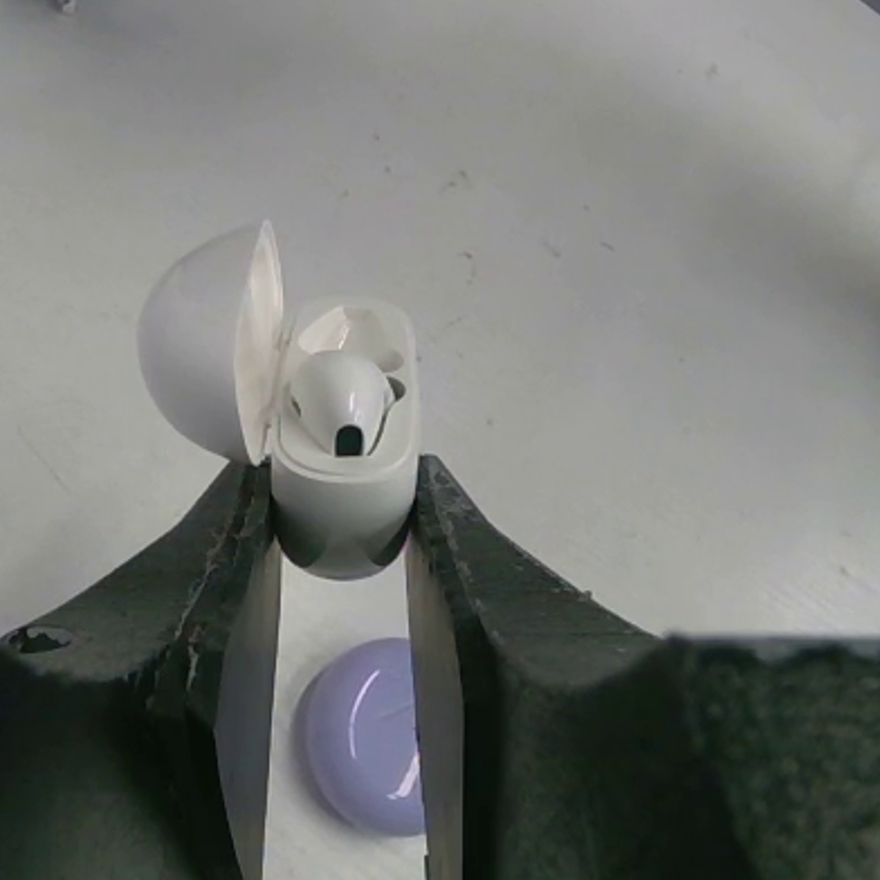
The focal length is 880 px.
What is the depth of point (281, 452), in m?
0.12
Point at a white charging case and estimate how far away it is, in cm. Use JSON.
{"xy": [221, 355], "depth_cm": 11.6}
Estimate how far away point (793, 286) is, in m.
0.41
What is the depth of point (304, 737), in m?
0.23
